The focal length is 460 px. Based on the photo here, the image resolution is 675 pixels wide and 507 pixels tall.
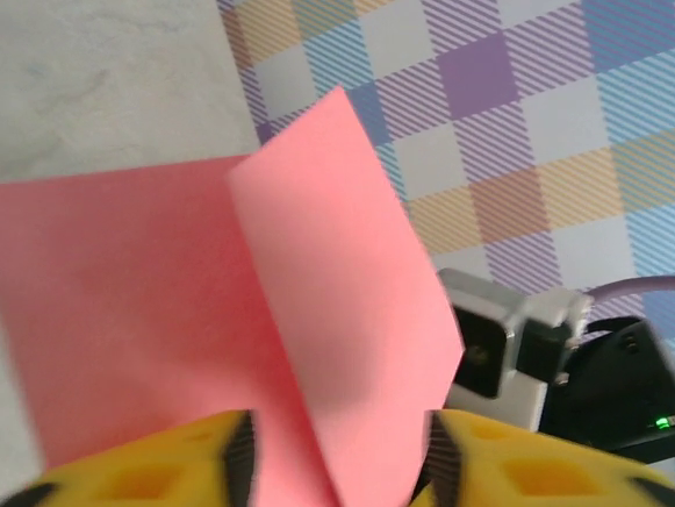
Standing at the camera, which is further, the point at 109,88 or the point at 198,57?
the point at 198,57

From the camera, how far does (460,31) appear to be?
0.60m

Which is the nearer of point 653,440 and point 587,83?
point 653,440

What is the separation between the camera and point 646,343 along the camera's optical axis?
22.0cm

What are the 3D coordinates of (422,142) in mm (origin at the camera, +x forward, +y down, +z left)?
(649, -157, -120)

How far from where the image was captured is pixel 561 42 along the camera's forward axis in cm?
56.9

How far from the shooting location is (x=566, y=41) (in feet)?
1.86

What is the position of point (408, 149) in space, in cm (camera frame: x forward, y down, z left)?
(65.7, -14.9, -10.2)

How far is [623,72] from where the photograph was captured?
1.822 ft

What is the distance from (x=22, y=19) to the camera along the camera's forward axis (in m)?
0.35

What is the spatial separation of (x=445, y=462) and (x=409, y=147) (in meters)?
0.61

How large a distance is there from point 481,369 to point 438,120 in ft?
1.70

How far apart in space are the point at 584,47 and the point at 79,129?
0.57m

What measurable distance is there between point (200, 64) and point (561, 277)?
1.802 feet

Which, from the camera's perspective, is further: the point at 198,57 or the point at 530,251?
the point at 530,251

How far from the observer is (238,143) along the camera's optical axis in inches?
23.25

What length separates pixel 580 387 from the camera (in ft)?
0.75

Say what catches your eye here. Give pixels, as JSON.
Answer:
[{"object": "creased paper", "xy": [321, 328]}]
